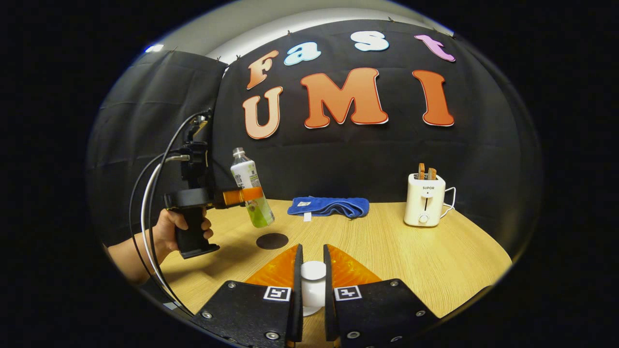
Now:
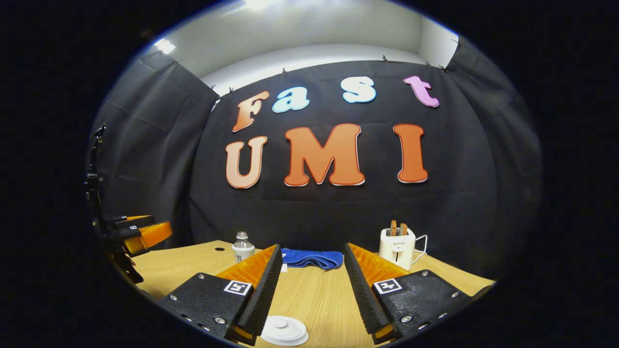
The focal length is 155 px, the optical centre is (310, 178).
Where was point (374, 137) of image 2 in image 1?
[393, 79]
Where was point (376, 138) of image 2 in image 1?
[396, 81]
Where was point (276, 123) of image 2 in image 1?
[290, 74]
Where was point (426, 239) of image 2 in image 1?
[455, 192]
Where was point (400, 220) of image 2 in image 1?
[428, 165]
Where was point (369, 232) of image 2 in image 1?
[396, 177]
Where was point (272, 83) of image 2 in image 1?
[279, 44]
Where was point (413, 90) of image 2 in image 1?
[426, 45]
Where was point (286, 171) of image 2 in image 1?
[305, 114]
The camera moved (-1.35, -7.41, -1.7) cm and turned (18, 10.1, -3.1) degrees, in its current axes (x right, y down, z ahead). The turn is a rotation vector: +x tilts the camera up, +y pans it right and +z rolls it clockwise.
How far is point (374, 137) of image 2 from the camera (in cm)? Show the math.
Match in image 1: (393, 79)
Lens distortion: too large to triangulate
Estimated depth ≈ 63.7 cm
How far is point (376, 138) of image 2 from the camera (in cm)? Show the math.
Match in image 1: (396, 81)
Lens distortion: too large to triangulate
Estimated depth ≈ 63.2 cm
